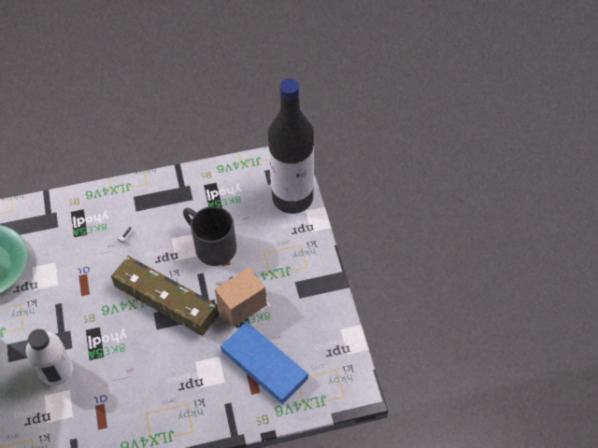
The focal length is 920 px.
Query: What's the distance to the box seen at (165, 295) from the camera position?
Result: 1.52 meters, roughly.
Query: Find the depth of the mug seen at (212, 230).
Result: That's 1.62 meters.
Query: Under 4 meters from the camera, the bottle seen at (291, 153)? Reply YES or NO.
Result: YES
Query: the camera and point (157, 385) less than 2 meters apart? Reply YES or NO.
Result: YES
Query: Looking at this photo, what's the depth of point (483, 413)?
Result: 2.35 meters from the camera.
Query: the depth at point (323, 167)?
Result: Its depth is about 2.78 meters.
